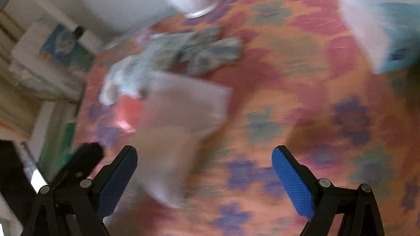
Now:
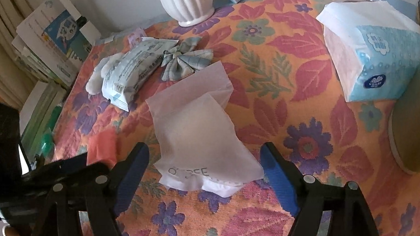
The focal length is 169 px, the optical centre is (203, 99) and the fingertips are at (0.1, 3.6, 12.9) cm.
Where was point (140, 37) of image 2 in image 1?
[148, 36]
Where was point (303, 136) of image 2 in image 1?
[344, 111]
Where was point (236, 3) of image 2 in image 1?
out of view
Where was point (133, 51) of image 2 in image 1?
[147, 51]
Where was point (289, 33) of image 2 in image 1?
[306, 12]
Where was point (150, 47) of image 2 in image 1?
[165, 45]
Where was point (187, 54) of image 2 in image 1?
[211, 45]
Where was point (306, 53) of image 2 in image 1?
[329, 31]
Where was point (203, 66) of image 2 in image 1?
[232, 55]
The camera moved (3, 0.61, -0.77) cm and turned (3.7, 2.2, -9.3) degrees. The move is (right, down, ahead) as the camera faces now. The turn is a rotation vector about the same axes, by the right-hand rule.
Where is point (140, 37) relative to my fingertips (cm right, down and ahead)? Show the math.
Same point in image 1: (148, 36)
Lens distortion: too large to triangulate
Estimated depth ≈ 29.3 cm
Right of the camera ≈ -12.2 cm
Down from the camera ≈ -12.0 cm
Offset = (right, down, depth) - fingertips = (-12.2, -12.0, 29.3) - (0.1, 3.6, 12.9) = (-12.3, -15.6, 16.4) cm
Between the fingers? no
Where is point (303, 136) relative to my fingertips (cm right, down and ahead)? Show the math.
Same point in image 1: (344, 111)
Lens distortion: too large to triangulate
Estimated depth ≈ 11.0 cm
Right of the camera ≈ 7.6 cm
Down from the camera ≈ 2.8 cm
Offset = (right, down, depth) - fingertips = (7.6, 2.8, 11.0) - (0.1, 3.6, 12.9) = (7.5, -0.8, -1.9) cm
Between the fingers? no
